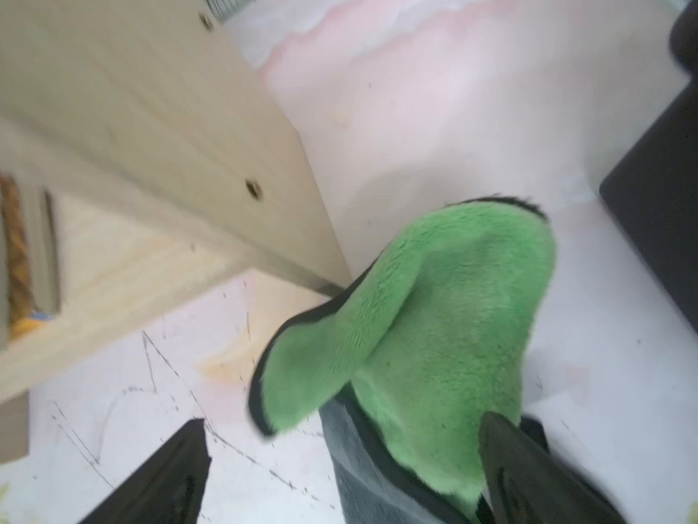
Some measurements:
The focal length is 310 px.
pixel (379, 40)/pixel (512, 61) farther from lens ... pixel (379, 40)
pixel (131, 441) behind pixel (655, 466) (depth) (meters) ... 0.09
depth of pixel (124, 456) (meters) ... 0.25
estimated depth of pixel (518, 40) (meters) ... 0.23
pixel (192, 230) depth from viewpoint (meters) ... 0.09
